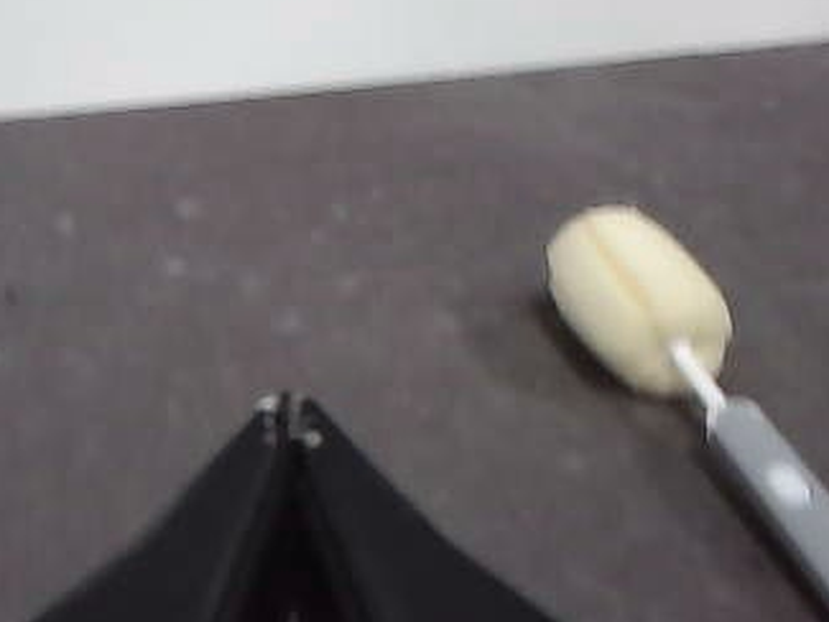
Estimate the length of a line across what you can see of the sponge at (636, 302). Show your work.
Actual span ≈ 4.9 cm
Edges: (590, 346), (687, 256)
Span in the image = sqrt((687 - 590)^2 + (346 - 256)^2) = 132 px
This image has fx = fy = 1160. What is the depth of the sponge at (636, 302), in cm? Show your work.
Depth = focal length * actual span / span in the image = 1160 * 4.9 / 132 = 43.1 cm
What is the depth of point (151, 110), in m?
0.771
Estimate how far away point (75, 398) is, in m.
0.443
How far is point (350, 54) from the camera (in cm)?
78.7
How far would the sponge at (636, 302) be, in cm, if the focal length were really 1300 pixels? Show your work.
Depth = focal length * actual span / span in the image = 1300 * 4.9 / 132 = 48.3 cm
